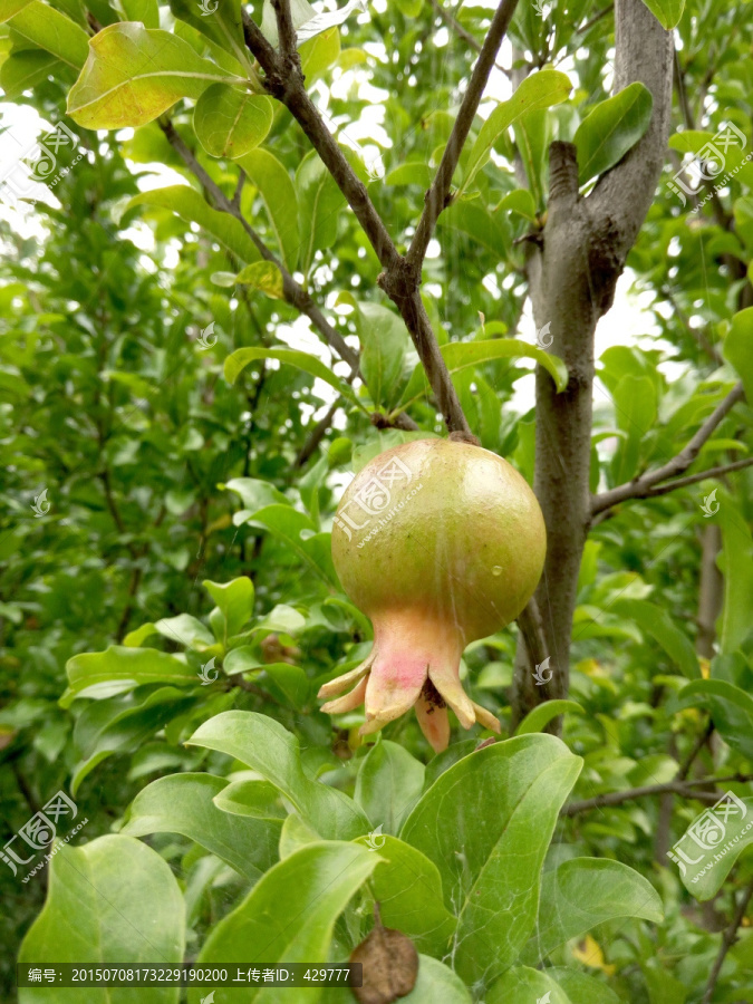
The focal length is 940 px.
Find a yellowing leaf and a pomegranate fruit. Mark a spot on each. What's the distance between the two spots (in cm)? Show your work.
Yellowing leaf: at (137, 77), depth ≈ 24.7 cm
Pomegranate fruit: at (431, 576), depth ≈ 23.4 cm
Gap across the image ≈ 15.2 cm
Depth gap = 24.7 - 23.4 = 1.3 cm
Total distance = √(gap across the image² + depth gap²) = √(15.2² + 1.3²) = 15.3 cm
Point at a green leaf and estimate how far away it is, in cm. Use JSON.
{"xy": [494, 842], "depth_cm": 22.6}
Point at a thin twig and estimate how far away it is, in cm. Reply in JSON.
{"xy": [264, 251], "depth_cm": 37.5}
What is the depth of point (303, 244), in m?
0.363
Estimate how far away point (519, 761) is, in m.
0.229
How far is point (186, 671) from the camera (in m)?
0.342
